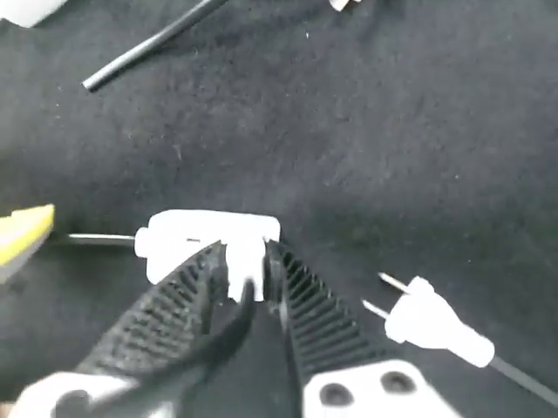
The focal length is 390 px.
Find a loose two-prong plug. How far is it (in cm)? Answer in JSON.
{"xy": [427, 323], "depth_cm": 15.3}
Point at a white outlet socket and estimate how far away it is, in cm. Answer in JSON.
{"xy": [179, 239], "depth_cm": 15.1}
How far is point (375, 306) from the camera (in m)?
0.158
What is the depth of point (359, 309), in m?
0.159
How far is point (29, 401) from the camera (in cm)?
7.1
